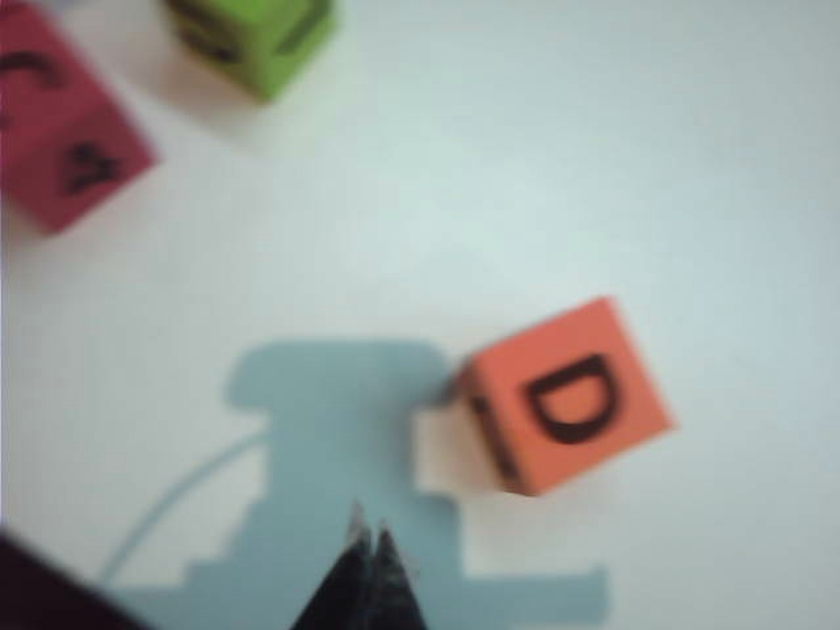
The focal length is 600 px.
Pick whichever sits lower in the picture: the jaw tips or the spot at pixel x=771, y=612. the spot at pixel x=771, y=612
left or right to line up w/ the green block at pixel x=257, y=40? left
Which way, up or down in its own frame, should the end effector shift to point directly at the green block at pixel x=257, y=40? up
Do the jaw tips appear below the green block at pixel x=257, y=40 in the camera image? yes
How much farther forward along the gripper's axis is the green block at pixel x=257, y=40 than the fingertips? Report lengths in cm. 18.4
